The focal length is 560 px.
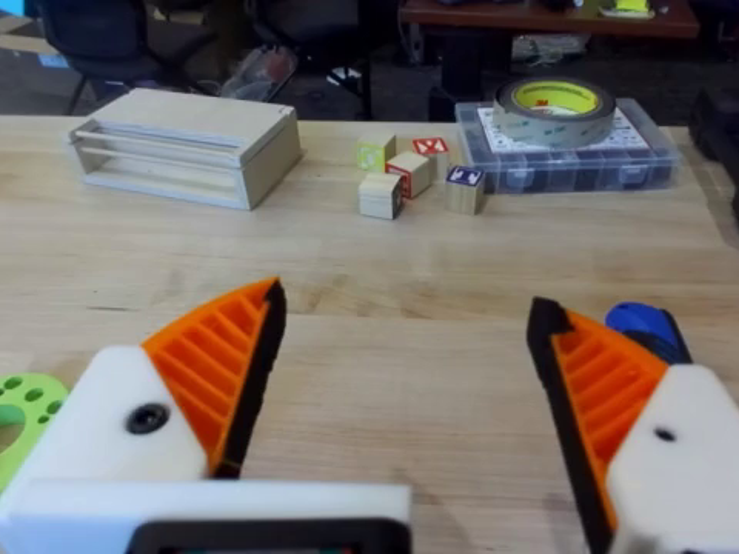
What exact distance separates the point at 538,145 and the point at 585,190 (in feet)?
0.199

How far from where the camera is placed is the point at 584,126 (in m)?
0.495

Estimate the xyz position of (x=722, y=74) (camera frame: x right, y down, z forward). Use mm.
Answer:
(1811, -1040, 2777)

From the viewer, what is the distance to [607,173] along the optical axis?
1.633 ft

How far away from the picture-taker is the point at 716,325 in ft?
1.248

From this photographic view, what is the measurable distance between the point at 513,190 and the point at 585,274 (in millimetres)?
119

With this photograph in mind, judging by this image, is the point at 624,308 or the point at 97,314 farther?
the point at 97,314

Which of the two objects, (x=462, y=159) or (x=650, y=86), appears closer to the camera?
(x=462, y=159)

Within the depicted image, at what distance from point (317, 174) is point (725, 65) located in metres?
3.181

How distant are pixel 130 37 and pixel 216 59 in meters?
0.745

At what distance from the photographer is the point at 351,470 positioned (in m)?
0.314

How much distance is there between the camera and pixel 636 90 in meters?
2.663

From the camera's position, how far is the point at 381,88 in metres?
2.942

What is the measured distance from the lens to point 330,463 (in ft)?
1.042

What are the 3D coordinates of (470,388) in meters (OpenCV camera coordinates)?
(0.063, 0.070, 0.351)

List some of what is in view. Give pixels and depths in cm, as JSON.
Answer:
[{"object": "blue screwdriver", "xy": [647, 333], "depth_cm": 33.1}]

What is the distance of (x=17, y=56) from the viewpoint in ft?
10.947
